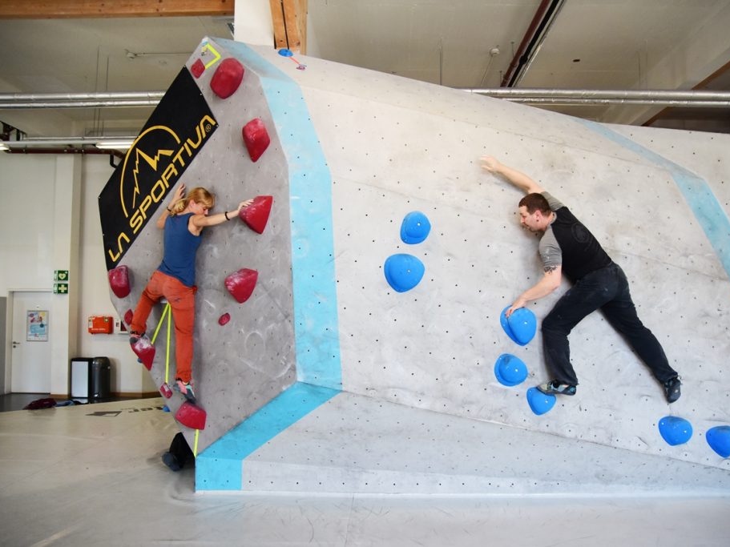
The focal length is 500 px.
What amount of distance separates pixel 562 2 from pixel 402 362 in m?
4.68

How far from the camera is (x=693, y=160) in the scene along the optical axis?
3.74 meters

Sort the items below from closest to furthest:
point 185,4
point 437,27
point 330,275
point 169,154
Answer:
point 330,275
point 169,154
point 185,4
point 437,27

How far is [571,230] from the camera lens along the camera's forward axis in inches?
124

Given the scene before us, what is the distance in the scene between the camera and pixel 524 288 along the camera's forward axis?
3245 mm

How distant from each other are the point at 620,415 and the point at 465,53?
19.3 ft

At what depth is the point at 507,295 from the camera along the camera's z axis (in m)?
3.23

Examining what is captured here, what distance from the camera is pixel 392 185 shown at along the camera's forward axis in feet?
10.3

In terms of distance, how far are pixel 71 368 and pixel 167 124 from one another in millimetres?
7718

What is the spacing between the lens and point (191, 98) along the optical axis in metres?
3.54

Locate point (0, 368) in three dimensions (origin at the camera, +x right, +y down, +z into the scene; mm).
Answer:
(-6970, 1809, 9815)

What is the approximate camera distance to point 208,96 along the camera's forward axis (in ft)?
11.3

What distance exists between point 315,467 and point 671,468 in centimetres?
243

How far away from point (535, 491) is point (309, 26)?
596cm

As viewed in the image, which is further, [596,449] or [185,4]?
[185,4]

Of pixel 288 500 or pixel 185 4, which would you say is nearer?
pixel 288 500

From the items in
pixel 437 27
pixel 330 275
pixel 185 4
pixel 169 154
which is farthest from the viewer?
pixel 437 27

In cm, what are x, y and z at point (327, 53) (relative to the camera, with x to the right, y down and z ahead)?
(-55, -323, 739)

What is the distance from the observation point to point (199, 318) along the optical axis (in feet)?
11.4

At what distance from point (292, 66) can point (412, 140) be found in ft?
3.25

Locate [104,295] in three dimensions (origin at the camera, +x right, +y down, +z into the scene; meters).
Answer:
(-5.09, 0.42, 9.98)

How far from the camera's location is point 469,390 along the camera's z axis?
315 cm

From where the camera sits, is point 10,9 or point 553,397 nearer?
point 553,397
